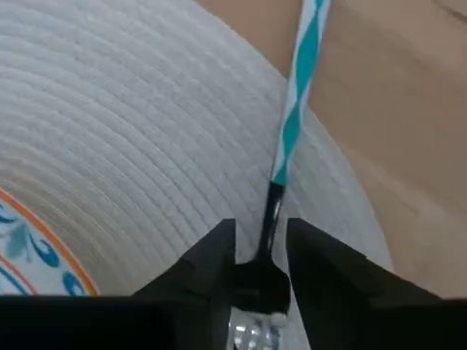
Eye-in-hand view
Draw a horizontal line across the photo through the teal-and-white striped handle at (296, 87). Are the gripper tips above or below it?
In the photo, the gripper tips are below the teal-and-white striped handle at (296, 87).

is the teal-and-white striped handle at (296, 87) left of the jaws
no

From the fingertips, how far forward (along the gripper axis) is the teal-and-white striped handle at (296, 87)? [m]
Looks like 0.020 metres.

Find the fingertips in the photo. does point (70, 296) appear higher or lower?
Point (70, 296) is lower in the photo.

